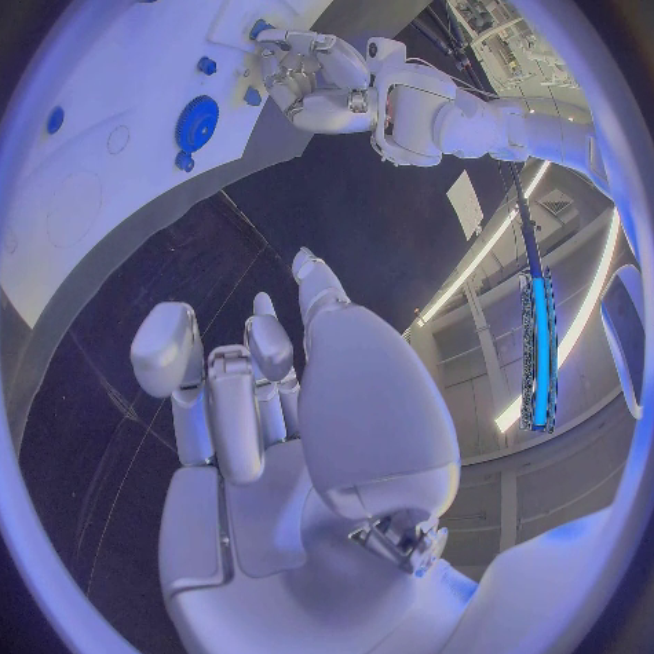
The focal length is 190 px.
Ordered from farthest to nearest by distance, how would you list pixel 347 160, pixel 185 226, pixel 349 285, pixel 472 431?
pixel 472 431
pixel 349 285
pixel 347 160
pixel 185 226

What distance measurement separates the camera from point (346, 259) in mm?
966

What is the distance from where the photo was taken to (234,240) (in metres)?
0.79

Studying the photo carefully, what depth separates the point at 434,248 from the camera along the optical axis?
0.99 metres

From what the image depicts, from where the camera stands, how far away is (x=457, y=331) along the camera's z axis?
233.5 cm

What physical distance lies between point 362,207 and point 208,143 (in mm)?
822

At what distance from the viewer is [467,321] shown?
227.6 centimetres

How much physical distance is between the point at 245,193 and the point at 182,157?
763 millimetres

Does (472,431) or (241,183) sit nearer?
(241,183)

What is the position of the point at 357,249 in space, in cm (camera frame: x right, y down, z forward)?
(16.3, -32.9, 95.4)

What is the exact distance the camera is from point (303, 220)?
2.863 ft

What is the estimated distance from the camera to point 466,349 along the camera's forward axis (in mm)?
2223

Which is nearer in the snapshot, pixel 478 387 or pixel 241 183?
pixel 241 183

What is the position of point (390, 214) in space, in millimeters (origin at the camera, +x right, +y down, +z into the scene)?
(341, -483, 895)

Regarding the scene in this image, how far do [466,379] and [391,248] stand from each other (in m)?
2.20

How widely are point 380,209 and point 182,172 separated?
914mm

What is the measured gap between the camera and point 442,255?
39.59 inches
